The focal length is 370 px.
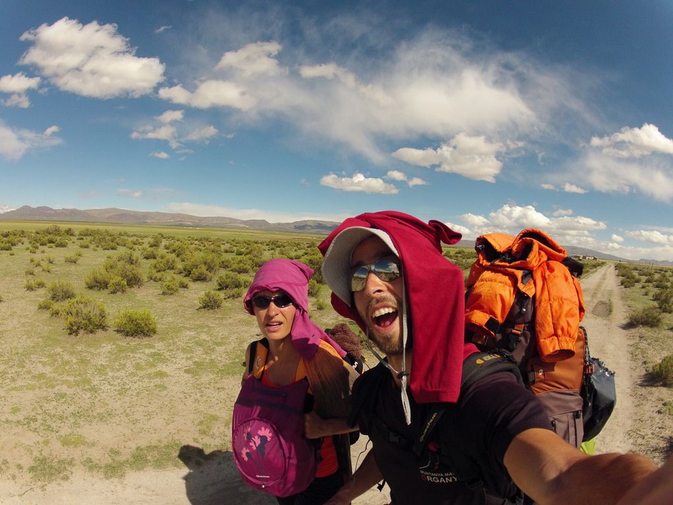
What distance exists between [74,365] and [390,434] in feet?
24.0

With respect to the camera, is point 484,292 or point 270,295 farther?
point 270,295

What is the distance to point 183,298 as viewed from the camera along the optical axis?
1178 centimetres

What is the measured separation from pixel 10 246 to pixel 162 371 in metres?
19.3

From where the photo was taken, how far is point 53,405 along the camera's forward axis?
552 centimetres

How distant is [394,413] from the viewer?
1.64 metres

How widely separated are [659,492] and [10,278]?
16436 millimetres

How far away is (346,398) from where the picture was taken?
7.60 feet

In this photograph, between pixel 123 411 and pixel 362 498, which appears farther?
pixel 123 411

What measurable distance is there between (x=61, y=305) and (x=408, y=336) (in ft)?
33.6

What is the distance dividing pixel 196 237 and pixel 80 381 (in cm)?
5130

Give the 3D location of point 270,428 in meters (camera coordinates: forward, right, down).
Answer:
(2.09, -0.37, 1.01)

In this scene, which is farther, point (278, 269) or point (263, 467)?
point (278, 269)

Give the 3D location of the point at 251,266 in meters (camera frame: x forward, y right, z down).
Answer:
(18.44, -4.26, 0.70)

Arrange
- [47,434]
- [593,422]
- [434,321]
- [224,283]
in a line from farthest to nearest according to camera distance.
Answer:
1. [224,283]
2. [47,434]
3. [593,422]
4. [434,321]

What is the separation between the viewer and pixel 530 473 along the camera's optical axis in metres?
1.07

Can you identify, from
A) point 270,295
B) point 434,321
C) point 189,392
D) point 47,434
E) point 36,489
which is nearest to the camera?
point 434,321

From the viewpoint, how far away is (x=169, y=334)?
8625mm

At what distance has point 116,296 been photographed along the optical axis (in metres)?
11.3

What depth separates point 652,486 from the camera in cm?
57

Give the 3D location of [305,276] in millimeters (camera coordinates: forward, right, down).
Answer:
(2936, -251, 190)

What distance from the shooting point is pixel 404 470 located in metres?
1.59

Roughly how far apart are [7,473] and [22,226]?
73.1m
